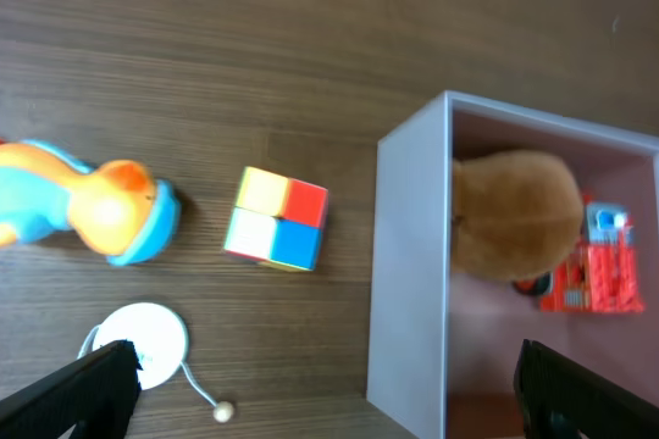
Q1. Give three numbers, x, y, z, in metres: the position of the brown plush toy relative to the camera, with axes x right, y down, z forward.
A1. [0.115, -0.016, 0.240]

